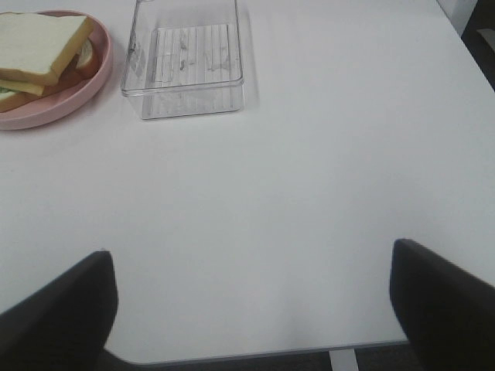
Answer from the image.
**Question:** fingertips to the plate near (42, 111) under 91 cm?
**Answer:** yes

